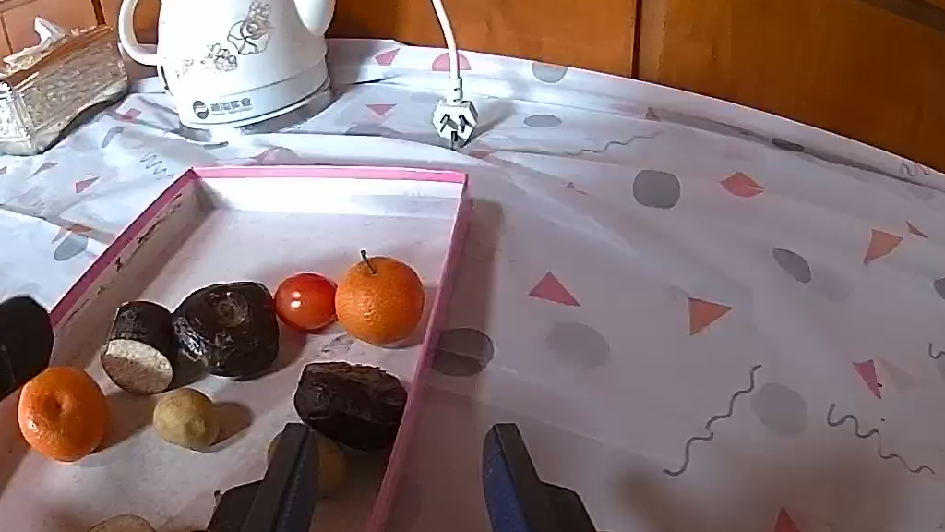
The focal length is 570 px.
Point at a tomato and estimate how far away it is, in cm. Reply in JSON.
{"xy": [306, 297], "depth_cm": 24.8}
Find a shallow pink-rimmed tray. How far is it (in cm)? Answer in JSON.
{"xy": [224, 223], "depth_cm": 34.6}
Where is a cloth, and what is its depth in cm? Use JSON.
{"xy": [772, 340], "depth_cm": 24.0}
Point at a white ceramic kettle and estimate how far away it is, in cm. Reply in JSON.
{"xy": [239, 35], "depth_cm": 40.6}
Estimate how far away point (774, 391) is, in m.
0.217
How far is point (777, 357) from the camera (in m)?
0.231
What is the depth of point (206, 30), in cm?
40.3
